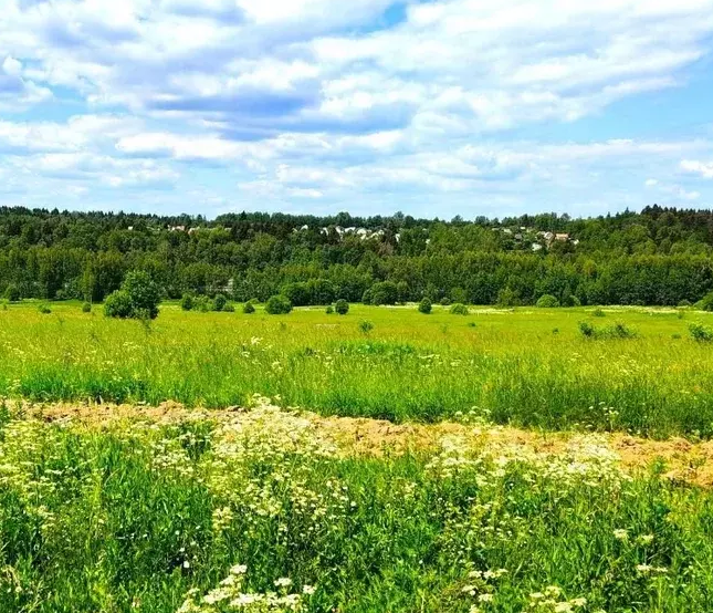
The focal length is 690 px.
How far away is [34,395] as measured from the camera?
14782mm

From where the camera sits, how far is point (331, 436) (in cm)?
1089

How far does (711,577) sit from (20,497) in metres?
6.05

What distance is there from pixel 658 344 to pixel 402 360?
16.6m

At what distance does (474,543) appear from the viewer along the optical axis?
6.04 meters

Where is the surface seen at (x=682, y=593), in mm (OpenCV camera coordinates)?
(2499, 2211, 5417)

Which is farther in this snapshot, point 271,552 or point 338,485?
point 338,485

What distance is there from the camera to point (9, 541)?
5821 mm

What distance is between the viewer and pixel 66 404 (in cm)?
1359

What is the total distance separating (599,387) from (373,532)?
10.1 meters

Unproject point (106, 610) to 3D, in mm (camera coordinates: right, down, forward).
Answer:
(-1752, 2131, 4686)

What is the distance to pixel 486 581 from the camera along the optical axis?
18.3ft

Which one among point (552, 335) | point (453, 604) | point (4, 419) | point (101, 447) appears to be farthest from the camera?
point (552, 335)

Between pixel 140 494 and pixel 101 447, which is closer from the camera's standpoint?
pixel 140 494

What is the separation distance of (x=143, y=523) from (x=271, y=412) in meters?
5.22

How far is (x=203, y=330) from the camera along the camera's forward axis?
33.6m

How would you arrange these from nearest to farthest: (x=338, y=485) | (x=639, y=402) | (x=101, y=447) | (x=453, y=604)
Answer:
(x=453, y=604), (x=338, y=485), (x=101, y=447), (x=639, y=402)

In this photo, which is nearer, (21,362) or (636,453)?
(636,453)

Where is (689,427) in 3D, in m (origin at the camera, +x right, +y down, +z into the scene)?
(6.16, 2.27, 13.21)

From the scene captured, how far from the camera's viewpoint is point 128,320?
4132cm

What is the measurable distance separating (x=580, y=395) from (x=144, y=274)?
50927 millimetres

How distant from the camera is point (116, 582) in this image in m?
5.52

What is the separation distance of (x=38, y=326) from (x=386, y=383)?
22979 millimetres
